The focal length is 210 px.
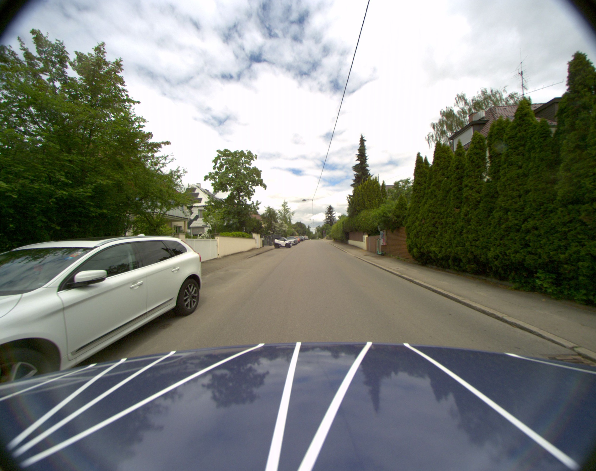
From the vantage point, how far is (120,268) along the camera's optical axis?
3.07 m

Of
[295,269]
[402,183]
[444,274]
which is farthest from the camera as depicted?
[402,183]

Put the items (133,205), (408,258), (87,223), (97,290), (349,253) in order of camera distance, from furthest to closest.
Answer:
(349,253) → (408,258) → (133,205) → (87,223) → (97,290)

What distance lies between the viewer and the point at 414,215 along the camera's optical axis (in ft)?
31.8

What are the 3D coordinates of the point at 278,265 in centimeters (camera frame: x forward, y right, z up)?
(1235, -123, -162)

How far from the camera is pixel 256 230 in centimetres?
4803

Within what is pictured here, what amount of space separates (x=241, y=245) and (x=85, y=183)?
46.4 ft

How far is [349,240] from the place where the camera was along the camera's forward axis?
94.4ft

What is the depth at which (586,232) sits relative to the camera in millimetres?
4027

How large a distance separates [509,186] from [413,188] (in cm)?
454

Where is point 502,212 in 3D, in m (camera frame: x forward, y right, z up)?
(5.55, 5.38, 0.67)

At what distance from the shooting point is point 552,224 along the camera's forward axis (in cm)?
443

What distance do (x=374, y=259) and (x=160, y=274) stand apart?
1237 centimetres

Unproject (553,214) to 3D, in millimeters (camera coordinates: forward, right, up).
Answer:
(4429, 5377, 486)

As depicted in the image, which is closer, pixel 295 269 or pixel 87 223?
pixel 87 223

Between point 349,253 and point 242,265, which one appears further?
point 349,253

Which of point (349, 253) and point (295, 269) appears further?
point (349, 253)

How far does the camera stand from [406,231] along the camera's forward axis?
10.2m

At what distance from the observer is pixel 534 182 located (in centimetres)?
476

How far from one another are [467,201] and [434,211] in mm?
1771

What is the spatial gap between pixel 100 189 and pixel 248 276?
563cm

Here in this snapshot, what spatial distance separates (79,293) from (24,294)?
1750 millimetres

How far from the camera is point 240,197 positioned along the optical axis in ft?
84.3
